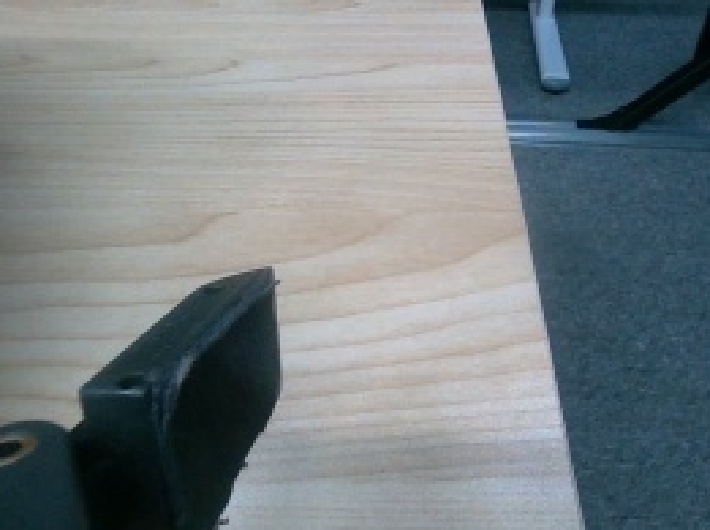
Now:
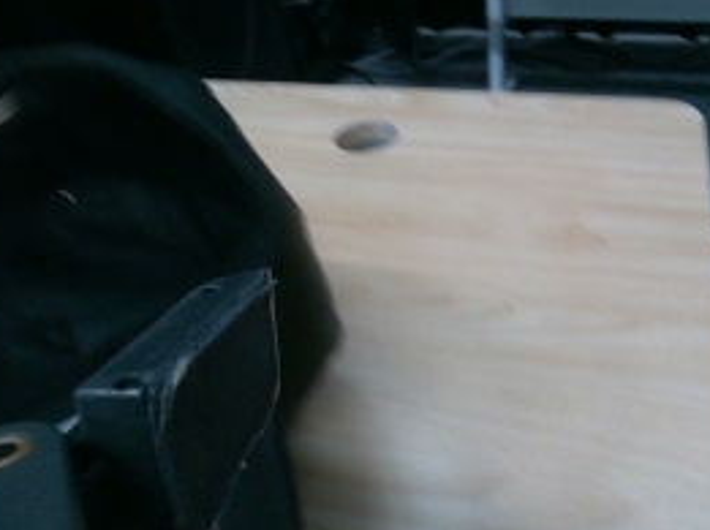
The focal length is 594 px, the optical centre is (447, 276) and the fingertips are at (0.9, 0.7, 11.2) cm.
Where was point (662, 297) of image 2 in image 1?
[422, 43]
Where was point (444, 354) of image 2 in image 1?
[147, 111]
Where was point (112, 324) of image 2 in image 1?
out of view
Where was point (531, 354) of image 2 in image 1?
[264, 101]
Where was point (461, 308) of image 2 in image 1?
[170, 67]
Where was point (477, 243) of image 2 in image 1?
[197, 12]
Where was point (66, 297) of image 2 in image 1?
out of view
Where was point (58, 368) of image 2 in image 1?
out of view
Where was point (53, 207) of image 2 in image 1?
out of view
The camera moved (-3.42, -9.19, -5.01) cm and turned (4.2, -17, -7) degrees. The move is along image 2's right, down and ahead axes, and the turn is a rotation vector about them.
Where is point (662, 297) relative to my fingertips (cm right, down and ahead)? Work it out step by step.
Match in image 1: (422, 43)
Lens distortion: small
Corrected for the turn = (422, 43) rotated by (-4.2, 17, 7) degrees = (626, 94)
Disparity in y = 94 − 297 = -203 px
Pixels from centre = 94 − 276 = -182 px
Depth = (focal length × move down − pixels from centre × move ahead) ÷ disparity = (594 × (-9.19) − (-182) × (-5.01)) ÷ (-203) = (-5458.86 − 911.82) ÷ (-203) = -6370.68 ÷ (-203) = 31.4 cm
Right of the camera = (x − centre x) × depth ÷ focal length = (662 − 447) × 31.4 ÷ 594 = 11.4 cm
Down from the camera = (y − centre y) × depth ÷ focal length = (297 − 276) × 31.4 ÷ 594 = 1.1 cm
From the fingertips = (right, down, depth) − fingertips = (11.4, 1.1, 31.4) − (0.9, 0.7, 11.2) = (10.5, 0.4, 20.2) cm
If I closed now, would that point be between the fingertips? no
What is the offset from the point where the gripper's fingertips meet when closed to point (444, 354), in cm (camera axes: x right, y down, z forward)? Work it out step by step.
Match in image 1: (147, 111)
Lens distortion: small
Corrected for the turn = (147, 111) rotated by (-4.2, 17, 7) degrees = (364, 148)
Disparity in y = 148 − 354 = -206 px
Pixels from centre = 148 − 276 = -128 px
Depth = (focal length × move down − pixels from centre × move ahead) ÷ disparity = (594 × (-9.19) − (-128) × (-5.01)) ÷ (-206) = (-5458.86 − 641.28) ÷ (-206) = -6100.14 ÷ (-206) = 29.6 cm
Right of the camera = (x − centre x) × depth ÷ focal length = (444 − 447) × 29.6 ÷ 594 = -0.1 cm
Down from the camera = (y − centre y) × depth ÷ focal length = (354 − 276) × 29.6 ÷ 594 = 3.9 cm
From the fingertips = (right, down, depth) − fingertips = (-0.1, 3.9, 29.6) − (0.9, 0.7, 11.2) = (-1.0, 3.2, 18.4) cm
If I closed now, would that point be between the fingertips? no
